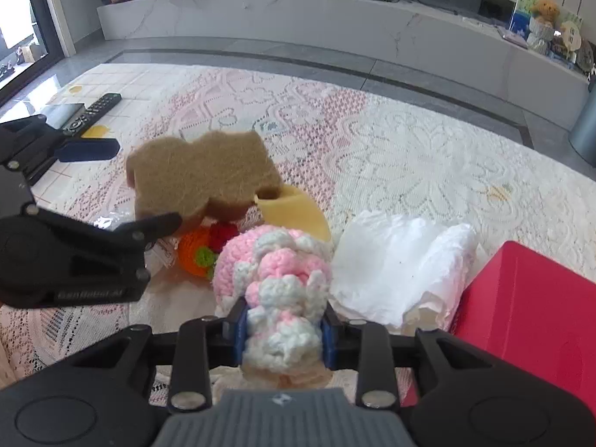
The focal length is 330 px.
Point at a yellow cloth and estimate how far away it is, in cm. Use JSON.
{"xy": [294, 210], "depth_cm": 26.2}
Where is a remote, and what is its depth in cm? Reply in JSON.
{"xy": [95, 109], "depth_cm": 45.1}
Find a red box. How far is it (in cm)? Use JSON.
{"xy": [550, 306], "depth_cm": 12.6}
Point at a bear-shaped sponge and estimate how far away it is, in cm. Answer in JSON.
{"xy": [203, 180], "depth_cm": 23.5}
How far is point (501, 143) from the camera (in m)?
0.391
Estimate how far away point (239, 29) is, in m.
1.572
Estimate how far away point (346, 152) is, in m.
0.370
